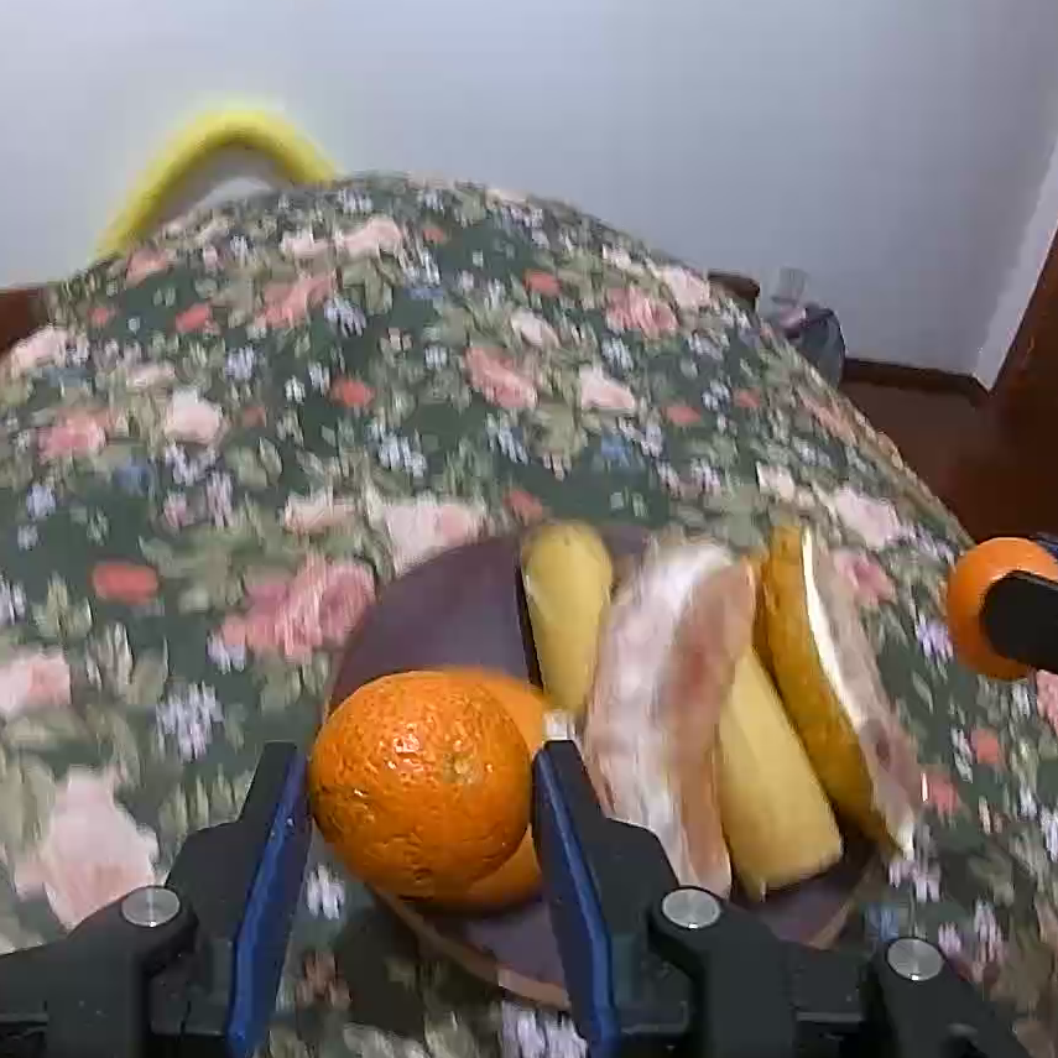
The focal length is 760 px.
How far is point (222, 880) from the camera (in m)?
0.09
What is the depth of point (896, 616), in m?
0.31
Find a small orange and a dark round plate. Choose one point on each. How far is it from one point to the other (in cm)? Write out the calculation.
Small orange: pixel (420, 776), depth ≈ 10.7 cm
Dark round plate: pixel (454, 608), depth ≈ 27.8 cm
Difference in the image plane ≈ 2.0 cm
Depth difference = 27.8 − 10.7 = 17.1 cm
Distance = √(difference in the image plane² + depth difference²) = √(2.0² + 17.1²) = 17.2 cm
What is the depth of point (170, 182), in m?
1.19
